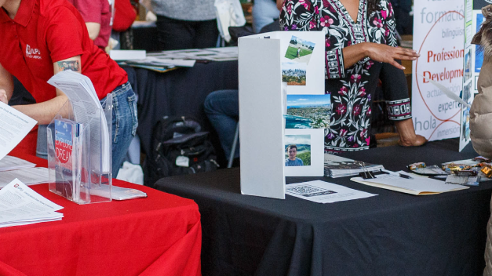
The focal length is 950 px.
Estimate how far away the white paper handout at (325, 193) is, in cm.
265.6
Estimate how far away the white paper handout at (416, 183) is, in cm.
276.0
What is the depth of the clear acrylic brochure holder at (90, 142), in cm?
251.4
